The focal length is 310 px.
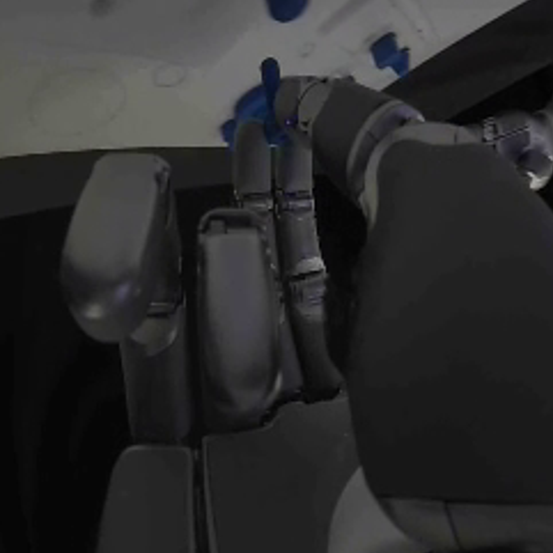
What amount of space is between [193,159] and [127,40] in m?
0.19

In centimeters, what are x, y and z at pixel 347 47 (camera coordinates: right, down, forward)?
(5.0, -14.2, 20.8)

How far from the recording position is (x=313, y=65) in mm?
223

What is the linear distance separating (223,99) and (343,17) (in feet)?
0.34

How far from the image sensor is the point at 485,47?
0.27m

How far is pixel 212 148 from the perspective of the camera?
0.30 m

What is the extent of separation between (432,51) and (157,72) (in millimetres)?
265

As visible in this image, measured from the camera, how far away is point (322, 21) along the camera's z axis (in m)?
0.17

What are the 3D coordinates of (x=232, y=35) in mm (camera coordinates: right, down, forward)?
(-30, -105, 154)

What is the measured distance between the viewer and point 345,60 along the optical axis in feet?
0.74

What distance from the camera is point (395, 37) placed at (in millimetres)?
207

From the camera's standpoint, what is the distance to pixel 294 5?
91 millimetres

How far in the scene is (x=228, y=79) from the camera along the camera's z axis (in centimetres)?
20.2

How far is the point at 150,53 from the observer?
0.459ft

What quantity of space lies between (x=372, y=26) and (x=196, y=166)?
21.7 centimetres

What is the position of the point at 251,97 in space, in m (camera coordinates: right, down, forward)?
(-0.024, -0.111, 0.230)
